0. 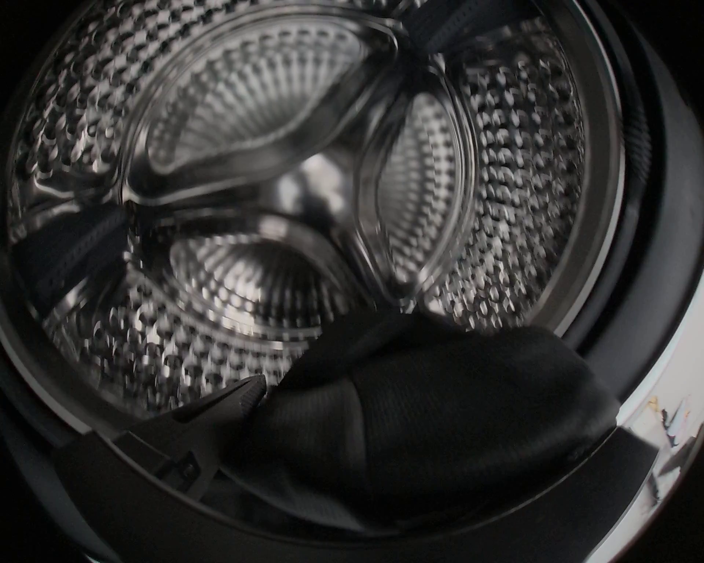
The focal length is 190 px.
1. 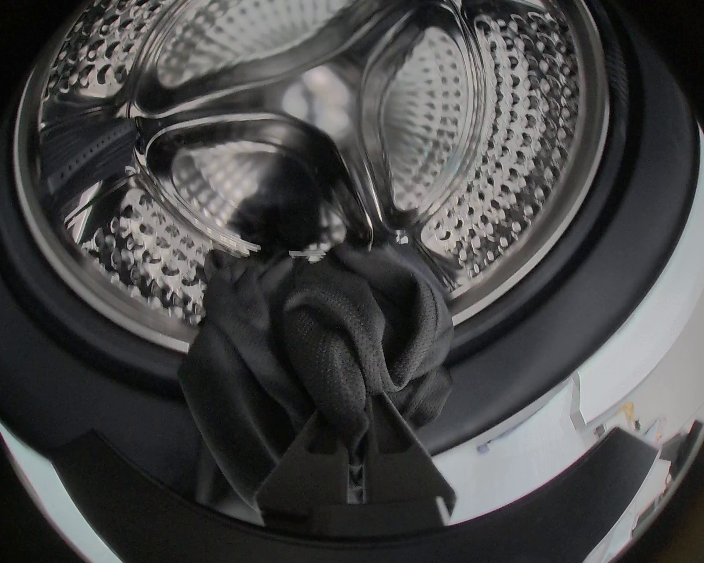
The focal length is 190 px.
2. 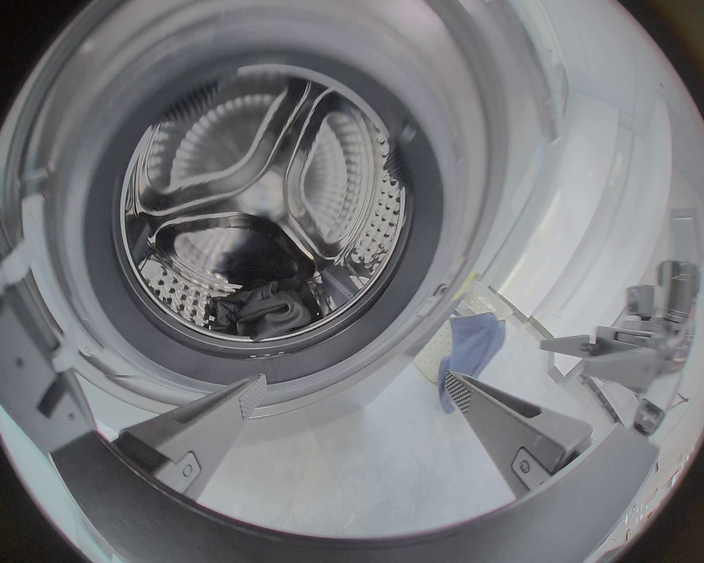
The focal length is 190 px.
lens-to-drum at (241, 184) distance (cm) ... 29.0
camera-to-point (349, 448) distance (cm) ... 40.2
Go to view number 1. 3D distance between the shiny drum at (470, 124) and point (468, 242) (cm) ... 19.5
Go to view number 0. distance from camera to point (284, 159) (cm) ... 16.3
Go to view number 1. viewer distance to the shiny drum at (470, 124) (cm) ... 21.6
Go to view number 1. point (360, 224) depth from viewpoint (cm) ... 30.7
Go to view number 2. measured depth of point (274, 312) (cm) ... 27.7
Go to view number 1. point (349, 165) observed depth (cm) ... 23.0
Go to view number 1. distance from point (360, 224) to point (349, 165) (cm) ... 10.1
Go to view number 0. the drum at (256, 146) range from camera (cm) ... 15.1
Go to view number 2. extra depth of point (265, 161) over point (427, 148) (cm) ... 16.8
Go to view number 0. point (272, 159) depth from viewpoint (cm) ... 16.1
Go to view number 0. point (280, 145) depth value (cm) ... 15.6
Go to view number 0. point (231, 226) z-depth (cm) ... 19.5
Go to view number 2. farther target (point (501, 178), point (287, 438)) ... point (287, 438)
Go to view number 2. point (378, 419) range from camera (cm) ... 49.8
